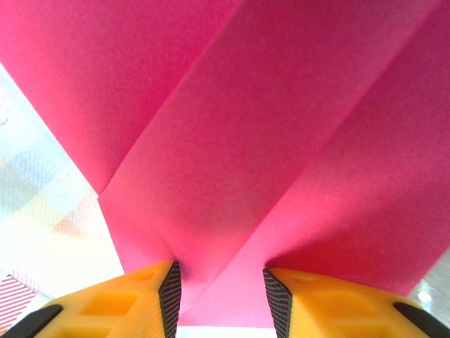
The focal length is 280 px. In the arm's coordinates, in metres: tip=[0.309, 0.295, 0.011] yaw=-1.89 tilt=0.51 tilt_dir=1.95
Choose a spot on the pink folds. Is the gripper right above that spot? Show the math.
Pink folds: pixel (267, 141)
Going straight down, the gripper lands at: (226, 274)
Offset right in the picture ≈ 0.007 m
Offset up in the picture ≈ 0.058 m
Picture right, in the arm's axes = (cos(yaw), sin(yaw)) = (cos(-1.89), sin(-1.89)) = (-0.314, -0.949)
Picture up, in the arm's axes = (-sin(yaw), cos(yaw)) = (0.949, -0.314)
Move = offset right * picture right + offset up * picture up = 0.007 * (-0.314, -0.949) + 0.058 * (0.949, -0.314) = (0.053, -0.025) m
New position = tip + move = (0.309, 0.295) + (0.053, -0.025) = (0.362, 0.270) m
Length of the move = sqrt(0.053^2 + (-0.025)^2) = 0.059 m
Lined up (within 0.02 m)? 0.059 >= 0.02, so no
